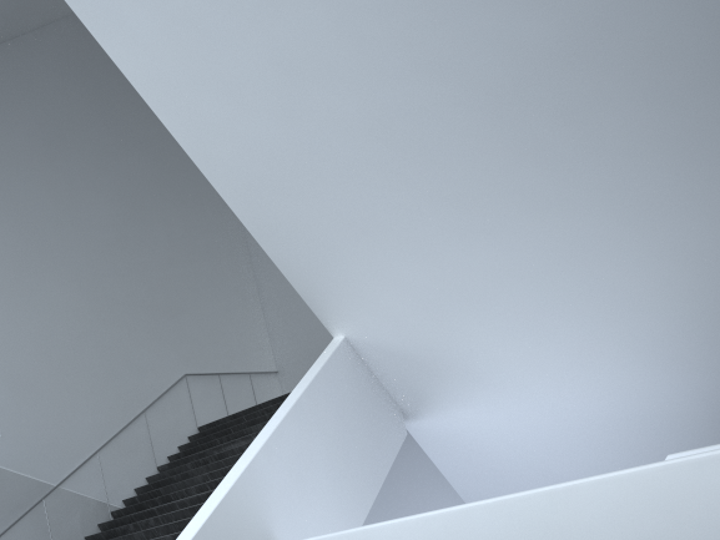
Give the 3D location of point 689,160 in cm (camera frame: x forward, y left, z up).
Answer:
(1030, -292, 97)

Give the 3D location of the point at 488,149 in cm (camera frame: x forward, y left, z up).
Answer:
(1125, -126, 119)

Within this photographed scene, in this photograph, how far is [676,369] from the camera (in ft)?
43.4

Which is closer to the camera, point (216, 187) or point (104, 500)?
point (216, 187)

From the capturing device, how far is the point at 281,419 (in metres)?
13.2

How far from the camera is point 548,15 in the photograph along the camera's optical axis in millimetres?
9526

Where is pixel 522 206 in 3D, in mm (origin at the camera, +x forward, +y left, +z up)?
(11809, -1673, 652)

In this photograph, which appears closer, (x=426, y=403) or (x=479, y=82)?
(x=479, y=82)

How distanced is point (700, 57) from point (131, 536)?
36.7ft

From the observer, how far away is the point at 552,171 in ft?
36.6

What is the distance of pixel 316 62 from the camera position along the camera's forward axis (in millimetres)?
11179

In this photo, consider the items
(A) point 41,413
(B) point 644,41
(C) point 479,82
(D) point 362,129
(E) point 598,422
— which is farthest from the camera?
(A) point 41,413

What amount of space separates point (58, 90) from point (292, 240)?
9360 millimetres

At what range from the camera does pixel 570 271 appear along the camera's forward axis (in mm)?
12438

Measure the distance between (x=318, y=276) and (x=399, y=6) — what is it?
212 inches

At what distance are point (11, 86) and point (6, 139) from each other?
3.92 feet

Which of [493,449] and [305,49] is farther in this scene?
[493,449]

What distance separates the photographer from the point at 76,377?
63.4 ft

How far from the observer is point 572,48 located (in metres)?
9.72

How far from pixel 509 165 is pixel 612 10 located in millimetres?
2396

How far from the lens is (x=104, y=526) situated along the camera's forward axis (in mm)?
18481

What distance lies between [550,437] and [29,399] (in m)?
8.57

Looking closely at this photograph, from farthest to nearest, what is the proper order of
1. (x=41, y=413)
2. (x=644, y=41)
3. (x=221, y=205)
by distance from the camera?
(x=221, y=205) → (x=41, y=413) → (x=644, y=41)
